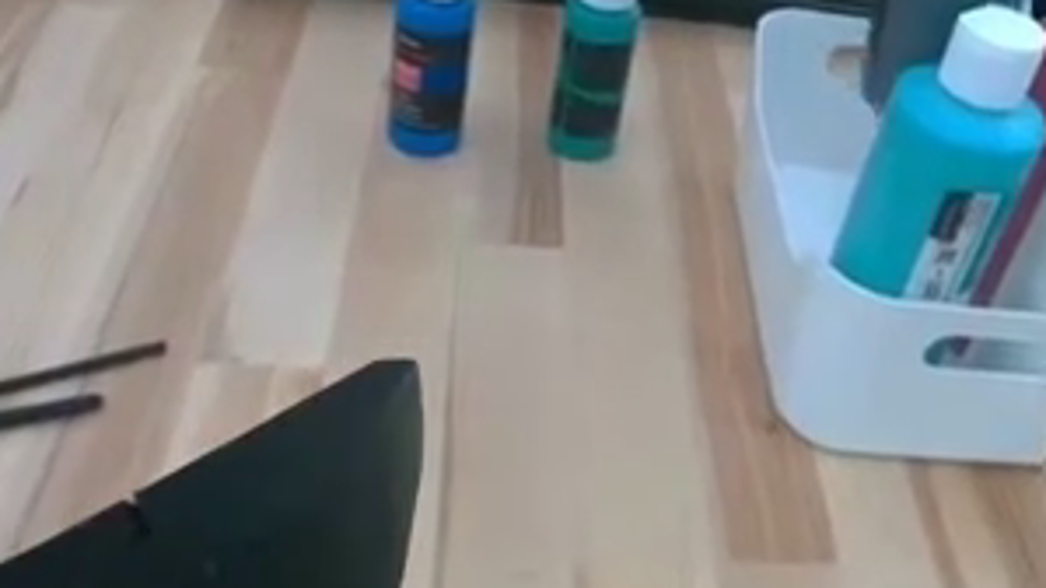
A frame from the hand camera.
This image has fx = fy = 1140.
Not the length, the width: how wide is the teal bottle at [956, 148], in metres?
0.047 m
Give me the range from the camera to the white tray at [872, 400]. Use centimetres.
39.7 cm
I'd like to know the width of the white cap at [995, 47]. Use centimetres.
2.7 cm
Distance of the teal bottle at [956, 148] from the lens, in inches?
13.4 in
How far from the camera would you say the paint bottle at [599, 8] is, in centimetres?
48.8 cm
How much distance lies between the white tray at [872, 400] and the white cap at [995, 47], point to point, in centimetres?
13.3 cm
